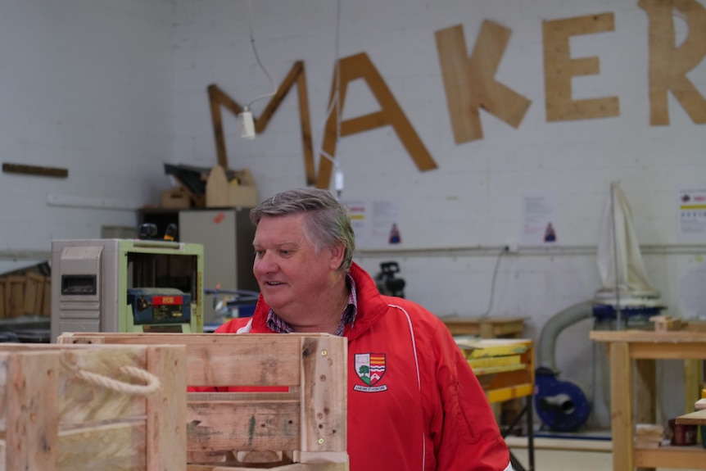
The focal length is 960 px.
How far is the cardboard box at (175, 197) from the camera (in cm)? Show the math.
Edge pixels: (161, 197), (190, 197)
Actual size ≈ 25.7 cm
Size in the image = 190 - 161 = 29 px
Depth = focal length * actual size / size in the image = 960 * 25.7 / 29 = 850.8 cm
